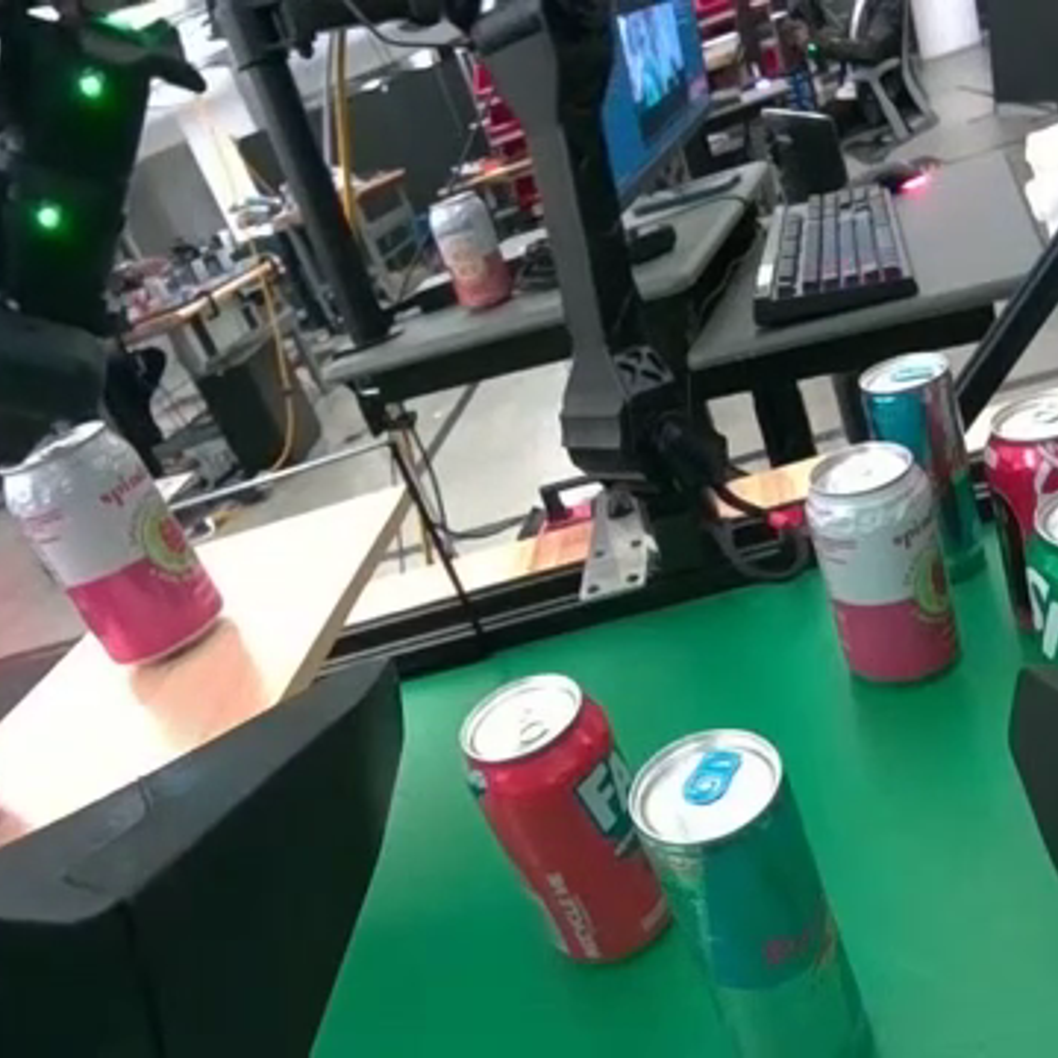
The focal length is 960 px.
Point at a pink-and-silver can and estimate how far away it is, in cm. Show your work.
Position in the image: (110, 545)
Edges: (47, 439), (176, 650)
Apparent span = √((176 − 47)² + (650 − 439)²) = 247 px
Physical span ≈ 12.5 cm
Depth = focal length × physical span ÷ apparent span = 960 × 12.5 ÷ 247 = 48.6 cm
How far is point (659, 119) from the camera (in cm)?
115.5
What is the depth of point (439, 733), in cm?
64.3
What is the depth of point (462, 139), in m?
4.857
